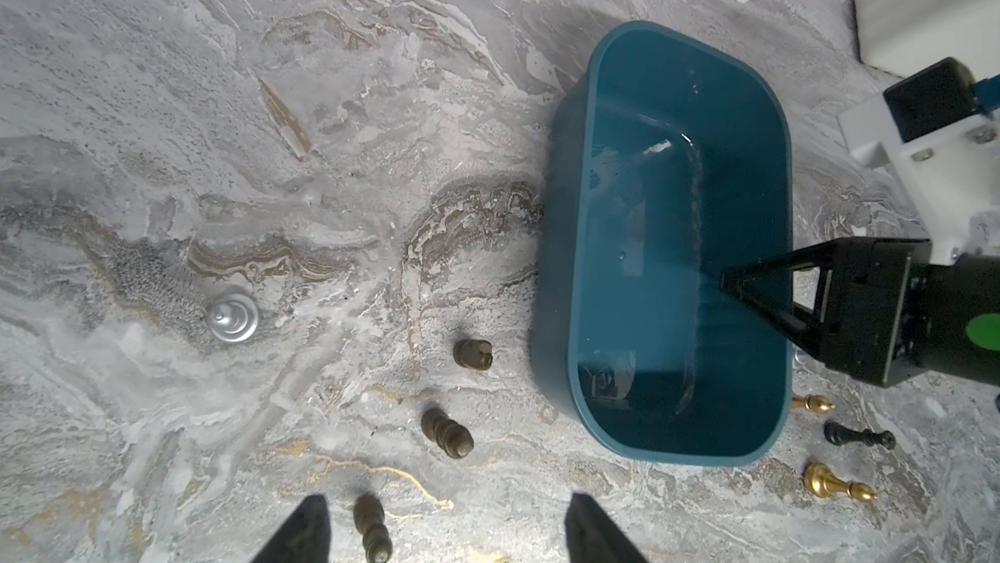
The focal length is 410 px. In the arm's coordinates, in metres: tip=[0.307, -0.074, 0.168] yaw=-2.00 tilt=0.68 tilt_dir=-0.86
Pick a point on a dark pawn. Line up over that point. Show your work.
Dark pawn: at (372, 526)
Going straight down, the gripper lands at: (367, 415)
Offset right in the image ≈ -0.001 m
Offset up in the image ≈ -0.047 m
Image right, in the arm's axes = (cos(yaw), sin(yaw)) = (cos(-2.00), sin(-2.00)) = (-0.416, -0.909)
Image up, in the arm's axes = (-sin(yaw), cos(yaw)) = (0.909, -0.416)
Move = offset right × image right + offset up × image up = -0.001 × (-0.416, -0.909) + (-0.047) × (0.909, -0.416) = (-0.042, 0.020) m
New position = tip + move = (0.307, -0.074) + (-0.042, 0.020) = (0.265, -0.054) m
Distance to move = √((-0.042)² + 0.020²) = 0.047 m
Lined up before the move (within 0.02 m)? 0.047 ≥ 0.02, so no
